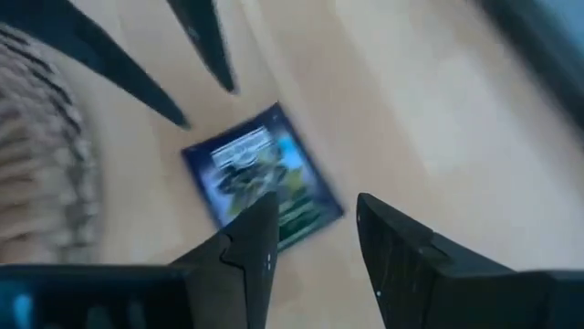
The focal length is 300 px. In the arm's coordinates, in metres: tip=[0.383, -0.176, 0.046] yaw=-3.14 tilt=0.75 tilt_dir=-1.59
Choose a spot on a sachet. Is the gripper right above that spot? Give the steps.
Sachet: pixel (255, 174)
Going straight down, the gripper lands at: (310, 237)
Gap right in the image ≈ -0.030 m
Gap up in the image ≈ 0.034 m
Image right, in the arm's axes = (cos(yaw), sin(yaw)) = (cos(-3.14), sin(-3.14)) = (-1.000, -0.002)
Image up, in the arm's axes = (-sin(yaw), cos(yaw)) = (0.002, -1.000)
Move = gap right * image right + gap up * image up = -0.030 * (-1.000, -0.002) + 0.034 * (0.002, -1.000) = (0.030, -0.034) m
New position = tip + move = (0.383, -0.176) + (0.030, -0.034) = (0.413, -0.210) m
Length of the move = sqrt(0.030^2 + (-0.034)^2) = 0.045 m
Lined up (within 0.02 m)? 0.045 >= 0.02, so no
